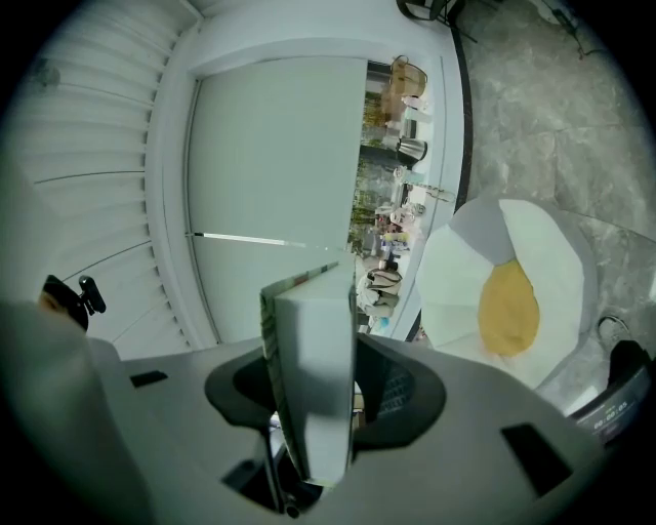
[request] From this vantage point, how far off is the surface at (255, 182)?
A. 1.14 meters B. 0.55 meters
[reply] A. 1.14 meters
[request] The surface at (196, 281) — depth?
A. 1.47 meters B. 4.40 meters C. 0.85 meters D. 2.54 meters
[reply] A. 1.47 meters
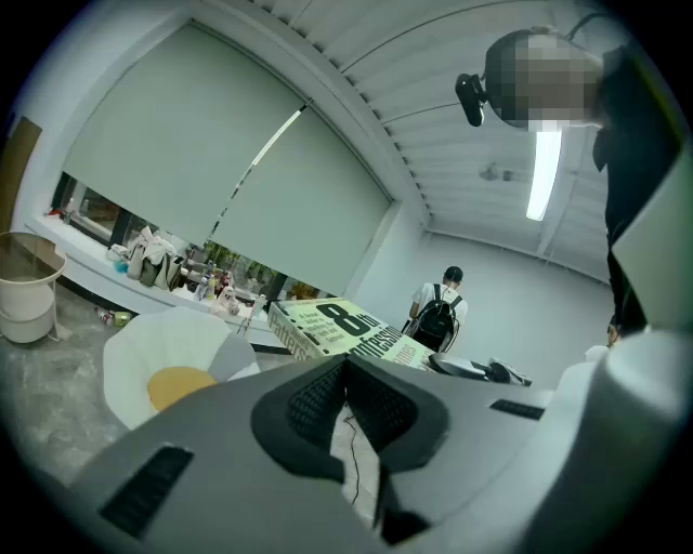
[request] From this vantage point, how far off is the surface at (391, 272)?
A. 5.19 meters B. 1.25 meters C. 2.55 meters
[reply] C. 2.55 meters
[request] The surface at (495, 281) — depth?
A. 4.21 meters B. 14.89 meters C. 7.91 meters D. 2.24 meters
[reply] D. 2.24 meters
